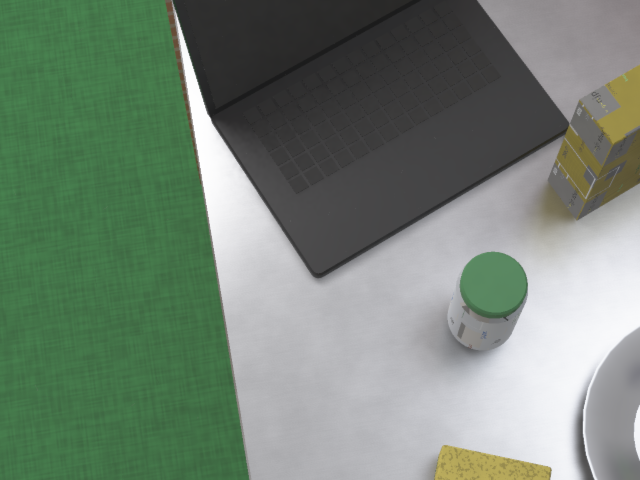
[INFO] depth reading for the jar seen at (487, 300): 4.5 feet
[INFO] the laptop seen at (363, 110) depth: 5.1 feet
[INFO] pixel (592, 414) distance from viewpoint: 4.7 feet
